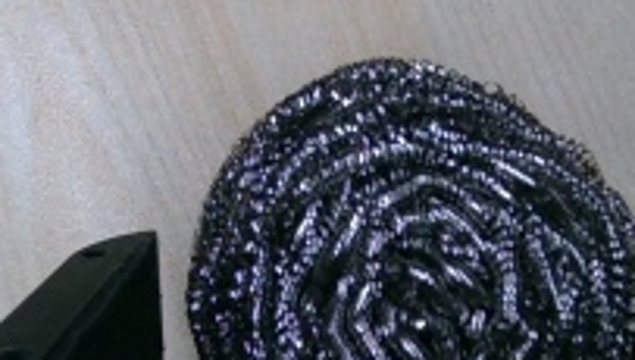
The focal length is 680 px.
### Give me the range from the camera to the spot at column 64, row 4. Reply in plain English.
Around 0.127 metres.

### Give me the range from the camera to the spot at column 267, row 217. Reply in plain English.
Around 0.085 metres.

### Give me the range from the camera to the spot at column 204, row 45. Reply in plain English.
Around 0.125 metres.

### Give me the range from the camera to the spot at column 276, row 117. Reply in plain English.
Around 0.089 metres.

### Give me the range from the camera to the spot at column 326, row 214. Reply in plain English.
Around 0.083 metres.

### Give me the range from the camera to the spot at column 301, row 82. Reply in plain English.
Around 0.123 metres.

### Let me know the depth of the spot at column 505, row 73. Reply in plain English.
Its depth is about 0.121 metres.

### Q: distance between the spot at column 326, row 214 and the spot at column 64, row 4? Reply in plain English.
Approximately 0.074 metres.

